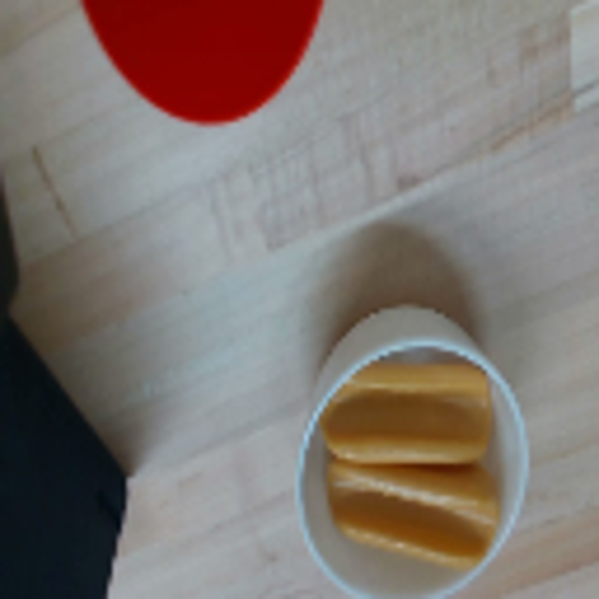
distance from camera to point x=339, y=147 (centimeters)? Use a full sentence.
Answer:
Point x=339, y=147 is at a depth of 25.5 centimeters.
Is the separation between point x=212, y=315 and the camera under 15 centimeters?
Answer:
no
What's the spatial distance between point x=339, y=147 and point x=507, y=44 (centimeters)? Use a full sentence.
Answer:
A string stretched from point x=339, y=147 to point x=507, y=44 would measure 7.6 centimeters.
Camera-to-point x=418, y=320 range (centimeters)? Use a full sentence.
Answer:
The distance between the lens and point x=418, y=320 is 26.4 centimeters.
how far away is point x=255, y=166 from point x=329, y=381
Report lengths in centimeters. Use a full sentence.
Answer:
Measured point to point, point x=329, y=381 and point x=255, y=166 are 7.9 centimeters apart.
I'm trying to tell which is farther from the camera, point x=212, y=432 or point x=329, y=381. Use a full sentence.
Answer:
Looking at point x=212, y=432 and point x=329, y=381, the one further back is point x=212, y=432.
